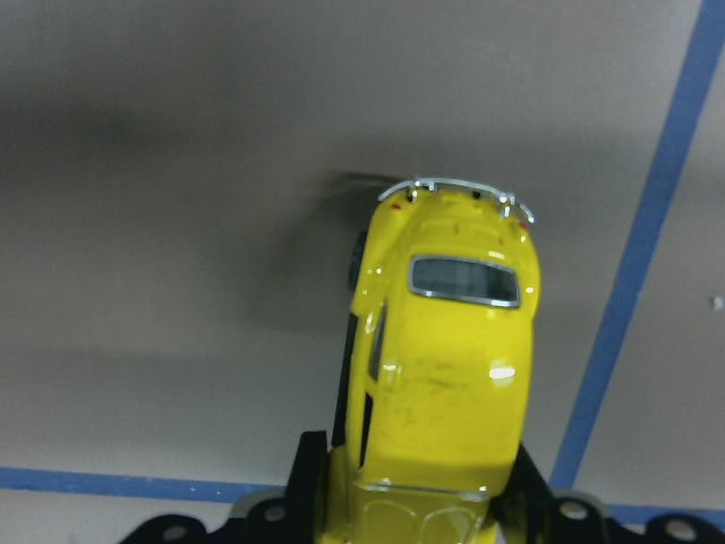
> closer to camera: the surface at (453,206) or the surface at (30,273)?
surface at (453,206)
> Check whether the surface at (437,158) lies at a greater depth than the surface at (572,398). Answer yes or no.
No
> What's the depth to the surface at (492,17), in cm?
14.2
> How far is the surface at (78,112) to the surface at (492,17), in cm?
11.7
